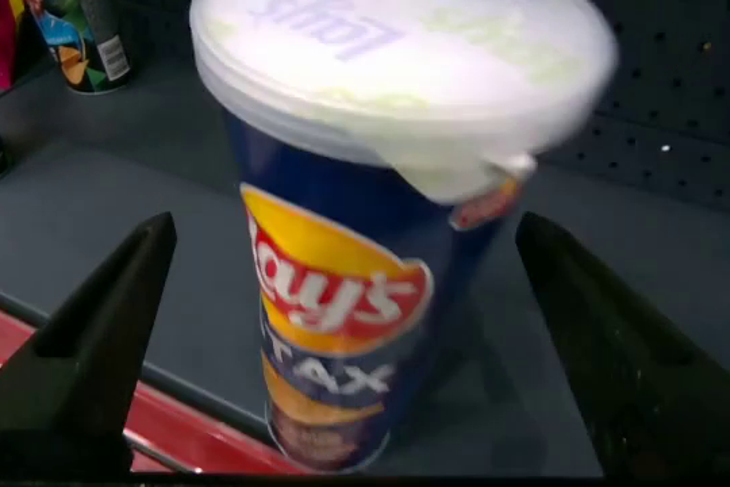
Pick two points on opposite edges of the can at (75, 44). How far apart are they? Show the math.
True size ~ 6.0 cm
Edge pixels: (51, 51), (118, 32)
Size in pixels = sqrt((118 - 51)**2 + (51 - 32)**2) = 70 px
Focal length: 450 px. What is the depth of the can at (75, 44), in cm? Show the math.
Distance from the camera = focal length * true size / size in pixels = 450 * 6.0 / 70 = 38.6 cm
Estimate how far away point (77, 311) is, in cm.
8.8
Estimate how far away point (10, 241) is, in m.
0.311
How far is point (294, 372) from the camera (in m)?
0.120
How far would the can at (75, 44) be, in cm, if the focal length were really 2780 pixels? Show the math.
Distance from the camera = focal length * true size / size in pixels = 2780 * 6.0 / 70 = 238.3 cm
